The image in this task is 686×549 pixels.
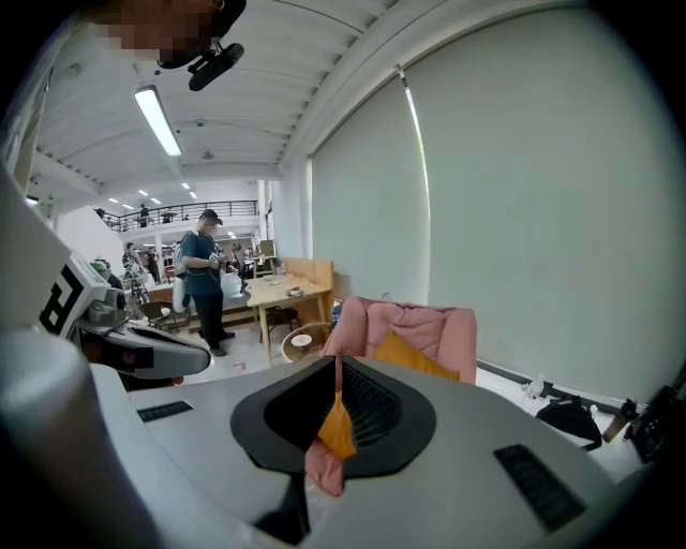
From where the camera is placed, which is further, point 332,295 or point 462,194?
point 332,295

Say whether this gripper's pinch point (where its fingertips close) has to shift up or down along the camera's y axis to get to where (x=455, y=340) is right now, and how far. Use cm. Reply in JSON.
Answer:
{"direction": "down", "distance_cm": 21.1}

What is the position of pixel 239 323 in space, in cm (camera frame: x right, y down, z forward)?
(-169.2, 78.1, 232.7)

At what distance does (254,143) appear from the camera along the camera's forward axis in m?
1.818

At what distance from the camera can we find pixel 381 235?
50.26 inches

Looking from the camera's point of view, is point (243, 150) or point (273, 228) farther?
point (273, 228)

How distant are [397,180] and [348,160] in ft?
2.199

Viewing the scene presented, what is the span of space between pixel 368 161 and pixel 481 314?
4.665ft

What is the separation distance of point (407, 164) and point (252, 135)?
2179 mm

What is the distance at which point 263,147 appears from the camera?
198.4cm

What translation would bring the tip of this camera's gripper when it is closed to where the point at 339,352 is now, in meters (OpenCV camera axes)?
(-0.011, 0.294, 0.585)

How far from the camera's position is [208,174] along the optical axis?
195.6cm

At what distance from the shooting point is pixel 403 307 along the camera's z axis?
2.471ft

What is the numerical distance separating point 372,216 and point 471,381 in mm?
1267

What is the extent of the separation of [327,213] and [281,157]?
5.427 feet

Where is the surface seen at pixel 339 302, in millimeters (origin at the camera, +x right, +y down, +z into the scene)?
(-43, 300, 1748)

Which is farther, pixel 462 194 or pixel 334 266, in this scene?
pixel 334 266

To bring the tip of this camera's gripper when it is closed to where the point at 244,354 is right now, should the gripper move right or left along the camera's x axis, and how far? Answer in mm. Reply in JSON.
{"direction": "left", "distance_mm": 1123}

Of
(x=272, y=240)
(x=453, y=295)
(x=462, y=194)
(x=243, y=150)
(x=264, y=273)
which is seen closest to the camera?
(x=462, y=194)

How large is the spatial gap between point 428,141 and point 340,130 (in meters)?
1.135

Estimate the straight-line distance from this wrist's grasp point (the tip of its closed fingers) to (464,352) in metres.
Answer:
0.654

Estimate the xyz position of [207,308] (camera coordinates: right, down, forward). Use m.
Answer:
(-1.464, 0.354, 1.429)

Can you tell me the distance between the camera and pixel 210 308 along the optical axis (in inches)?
57.22

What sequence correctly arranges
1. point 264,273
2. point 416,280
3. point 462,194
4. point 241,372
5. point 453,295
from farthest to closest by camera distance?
point 264,273 → point 241,372 → point 416,280 → point 453,295 → point 462,194

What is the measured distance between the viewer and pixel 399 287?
120.7cm

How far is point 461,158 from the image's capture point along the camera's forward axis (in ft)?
2.174

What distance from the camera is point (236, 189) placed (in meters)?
4.125
